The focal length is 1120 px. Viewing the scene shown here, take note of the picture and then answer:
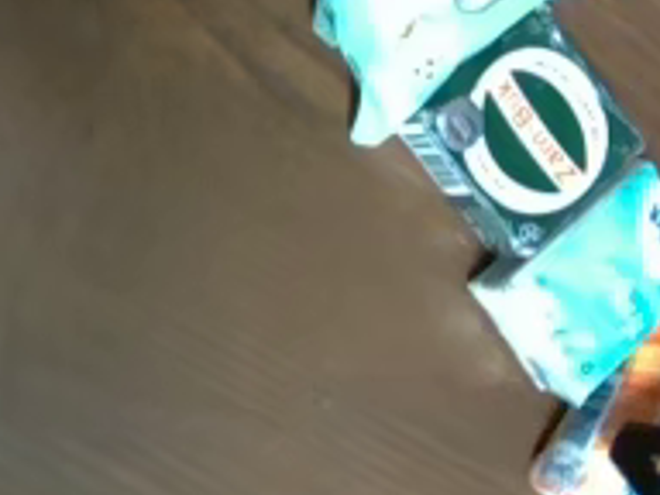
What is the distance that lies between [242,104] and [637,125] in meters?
0.156

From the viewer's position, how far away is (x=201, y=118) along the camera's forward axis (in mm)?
369

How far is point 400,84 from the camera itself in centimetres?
37.0

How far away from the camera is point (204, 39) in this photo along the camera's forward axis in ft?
1.206

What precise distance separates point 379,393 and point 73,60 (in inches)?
6.20

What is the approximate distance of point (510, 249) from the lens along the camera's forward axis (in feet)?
1.308

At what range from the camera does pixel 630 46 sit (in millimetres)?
439

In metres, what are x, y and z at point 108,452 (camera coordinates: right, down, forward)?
(-0.073, 0.067, 0.365)

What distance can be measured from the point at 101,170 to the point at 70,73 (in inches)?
1.29

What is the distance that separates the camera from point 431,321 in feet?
1.352

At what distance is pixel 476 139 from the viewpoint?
1.270 feet

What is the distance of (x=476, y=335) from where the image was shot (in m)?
0.420

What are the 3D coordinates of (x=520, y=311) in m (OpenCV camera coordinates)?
(0.061, 0.020, 0.395)

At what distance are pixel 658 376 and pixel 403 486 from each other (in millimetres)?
95

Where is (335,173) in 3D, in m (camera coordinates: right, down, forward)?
(0.000, -0.026, 0.392)

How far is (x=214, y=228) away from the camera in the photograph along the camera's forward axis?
1.230 feet

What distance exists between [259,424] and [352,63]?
12.5cm

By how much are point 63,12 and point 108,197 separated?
6.2cm
